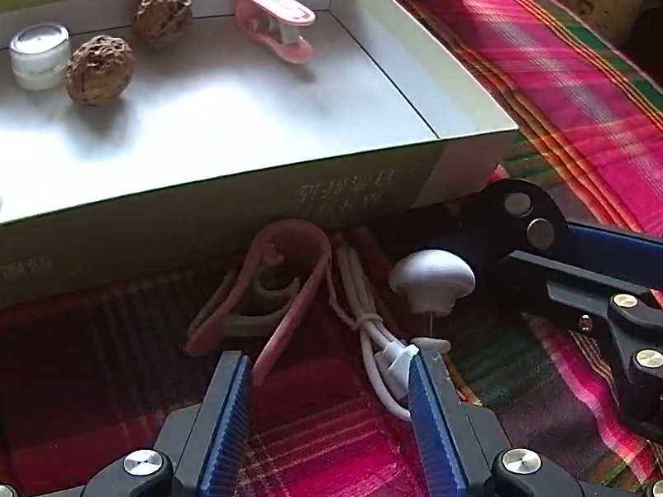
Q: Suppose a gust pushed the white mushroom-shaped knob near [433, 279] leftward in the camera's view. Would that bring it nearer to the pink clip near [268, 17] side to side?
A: yes
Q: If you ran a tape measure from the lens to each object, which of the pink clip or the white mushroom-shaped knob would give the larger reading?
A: the pink clip
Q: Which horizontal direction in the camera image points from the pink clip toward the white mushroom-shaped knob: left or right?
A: right
